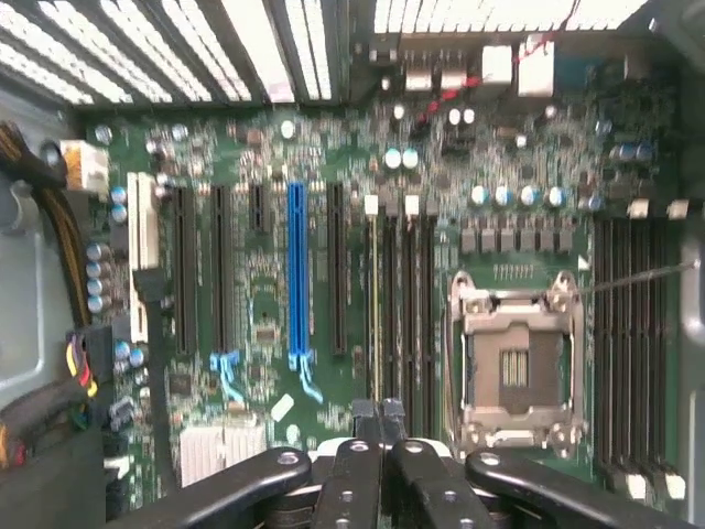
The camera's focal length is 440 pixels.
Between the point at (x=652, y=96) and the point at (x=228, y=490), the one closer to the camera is the point at (x=228, y=490).
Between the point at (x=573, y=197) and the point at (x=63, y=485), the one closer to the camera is the point at (x=63, y=485).
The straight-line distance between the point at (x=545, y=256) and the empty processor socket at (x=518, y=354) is 2.2 inches.
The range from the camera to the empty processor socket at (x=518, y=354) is 9.2 inches.
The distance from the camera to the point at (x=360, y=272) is 9.3 inches.
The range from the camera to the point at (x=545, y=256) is 9.3 inches.
